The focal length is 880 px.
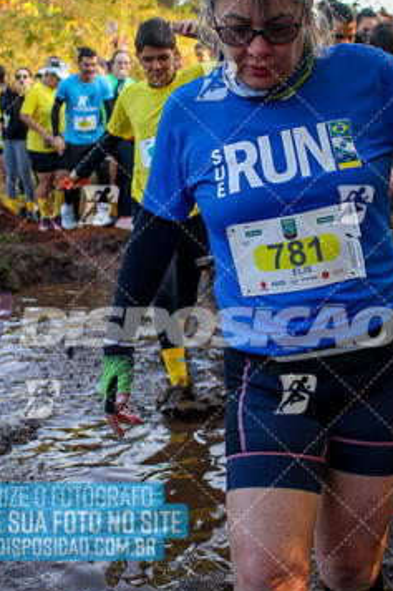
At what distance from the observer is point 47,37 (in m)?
20.7

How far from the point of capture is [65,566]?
335 centimetres

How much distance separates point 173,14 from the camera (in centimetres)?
3298

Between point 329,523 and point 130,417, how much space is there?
67 cm

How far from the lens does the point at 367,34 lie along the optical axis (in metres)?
5.95

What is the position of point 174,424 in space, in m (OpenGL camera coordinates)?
(-0.12, -0.70, -4.86)

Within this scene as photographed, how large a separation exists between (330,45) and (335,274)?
0.60 meters

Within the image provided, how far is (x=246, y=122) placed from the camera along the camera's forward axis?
208 centimetres

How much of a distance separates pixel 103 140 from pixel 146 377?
5.18ft

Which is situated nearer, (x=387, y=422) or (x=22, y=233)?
(x=387, y=422)

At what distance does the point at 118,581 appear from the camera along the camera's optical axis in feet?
10.6

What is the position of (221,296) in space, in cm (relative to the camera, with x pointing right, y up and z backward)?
(6, 0, -216)

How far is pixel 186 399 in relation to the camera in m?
5.08

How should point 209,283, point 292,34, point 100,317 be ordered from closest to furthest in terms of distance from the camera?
1. point 292,34
2. point 100,317
3. point 209,283

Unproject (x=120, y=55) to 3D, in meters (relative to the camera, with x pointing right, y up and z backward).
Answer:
(-0.98, 3.07, -11.07)

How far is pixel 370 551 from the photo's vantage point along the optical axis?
2.13 meters

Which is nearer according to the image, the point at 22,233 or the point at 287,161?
the point at 287,161

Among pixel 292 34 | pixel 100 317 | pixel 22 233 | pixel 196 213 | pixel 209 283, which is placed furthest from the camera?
pixel 22 233

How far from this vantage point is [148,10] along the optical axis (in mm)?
29158

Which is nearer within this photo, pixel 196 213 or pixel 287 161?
pixel 287 161

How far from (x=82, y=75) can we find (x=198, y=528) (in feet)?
24.5

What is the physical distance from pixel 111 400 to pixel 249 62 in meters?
1.03

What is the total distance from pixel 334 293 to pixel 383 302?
14 centimetres
